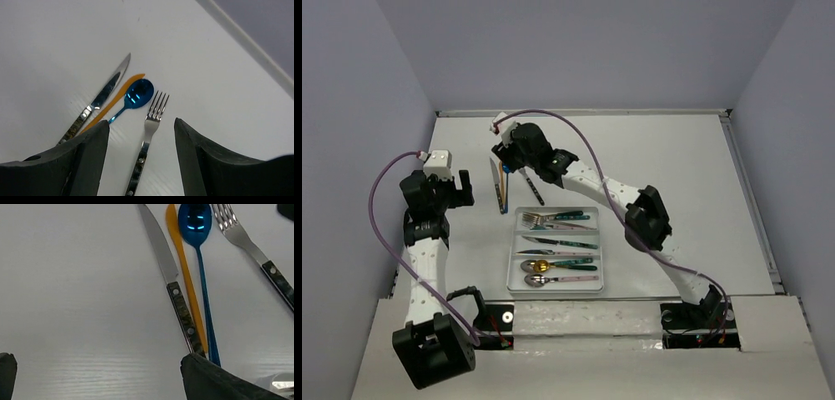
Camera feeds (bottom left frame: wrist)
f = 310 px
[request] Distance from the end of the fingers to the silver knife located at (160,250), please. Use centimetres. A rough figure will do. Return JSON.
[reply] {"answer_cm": 24}
